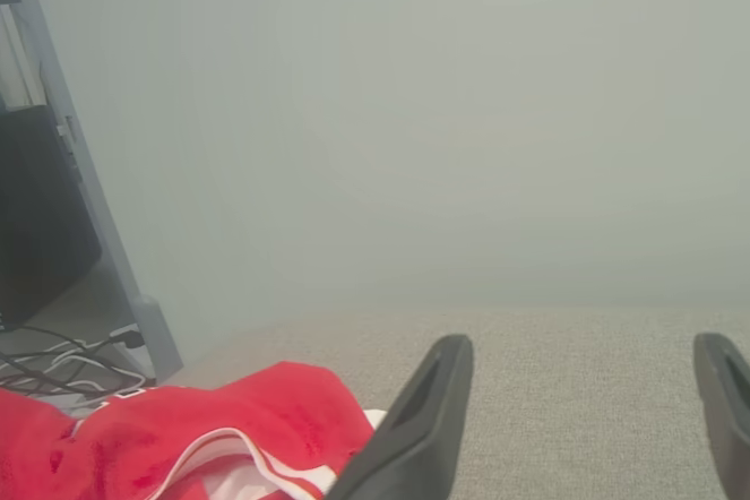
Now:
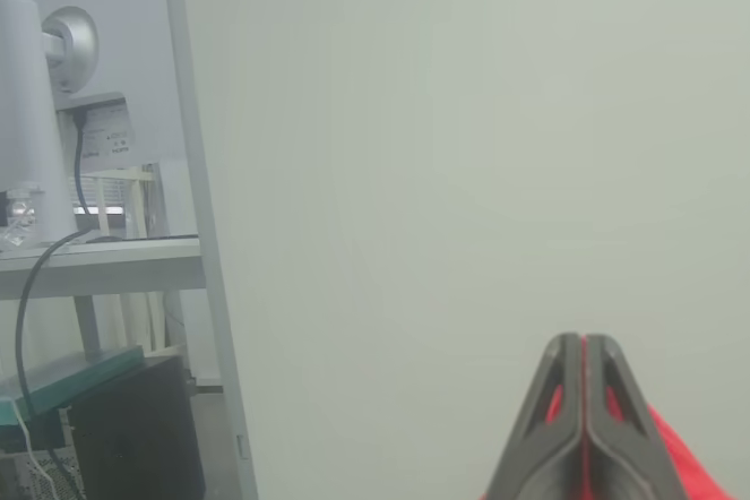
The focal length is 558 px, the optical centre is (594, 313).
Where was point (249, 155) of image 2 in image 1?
out of view
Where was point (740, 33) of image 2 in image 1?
out of view
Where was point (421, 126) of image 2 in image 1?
out of view
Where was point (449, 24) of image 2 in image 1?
out of view
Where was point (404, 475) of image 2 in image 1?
[242, 155]
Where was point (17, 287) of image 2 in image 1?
out of view
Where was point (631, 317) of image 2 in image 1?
out of view
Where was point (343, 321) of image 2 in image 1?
out of view
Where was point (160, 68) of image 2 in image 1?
out of view
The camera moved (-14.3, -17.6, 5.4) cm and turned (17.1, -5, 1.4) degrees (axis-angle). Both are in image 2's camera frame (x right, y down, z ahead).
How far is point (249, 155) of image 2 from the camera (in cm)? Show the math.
Match in image 1: out of view, so can't triangulate
Depth ≈ 63.6 cm
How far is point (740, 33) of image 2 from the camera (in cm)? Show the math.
Match in image 1: out of view, so can't triangulate
Depth ≈ 56.9 cm
